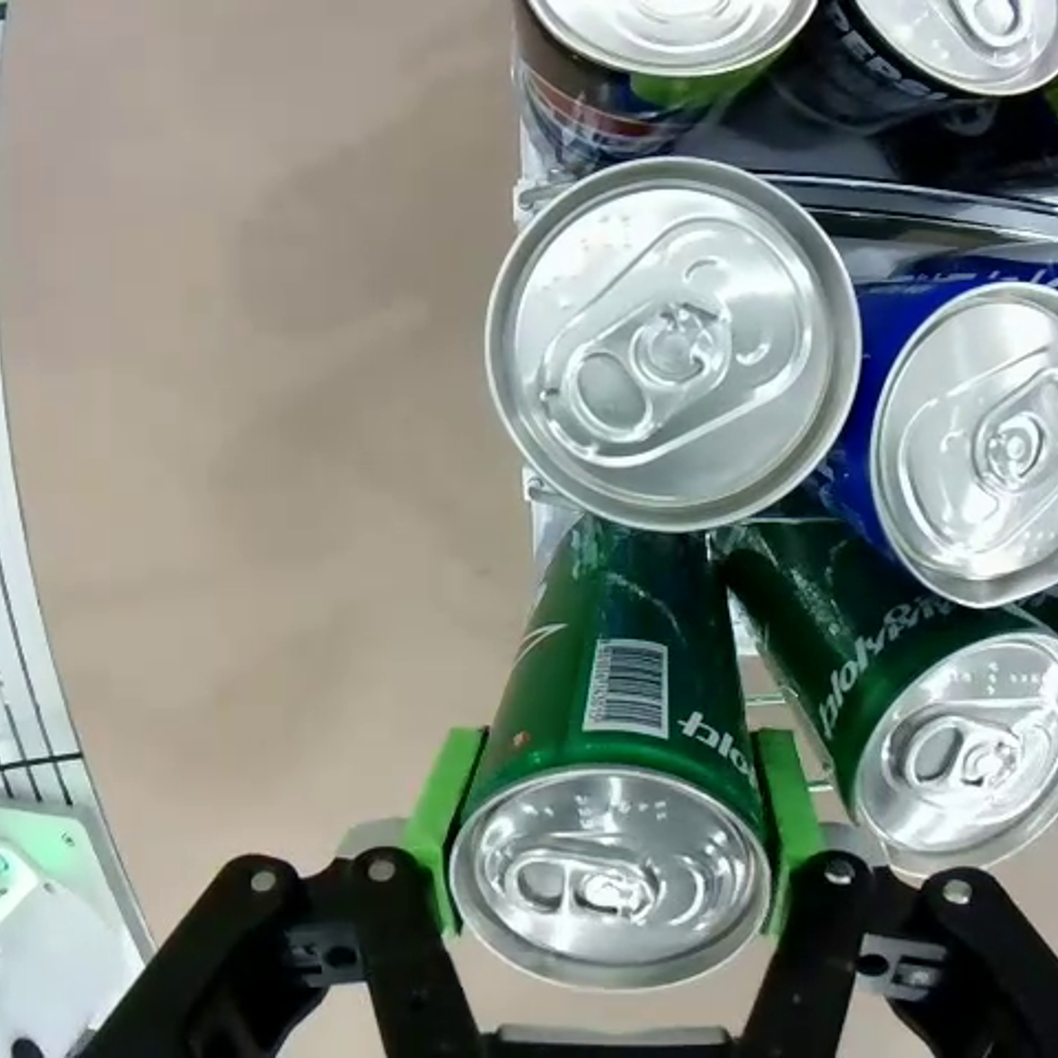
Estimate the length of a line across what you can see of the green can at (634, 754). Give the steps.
Physical size: about 4.1 cm
Edge pixels: (487, 747), (753, 761)
Apparent size = sqrt((753 - 487)^2 + (761 - 747)^2) = 266 px
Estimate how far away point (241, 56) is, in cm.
20.7
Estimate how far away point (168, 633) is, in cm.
26.6
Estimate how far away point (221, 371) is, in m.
0.239
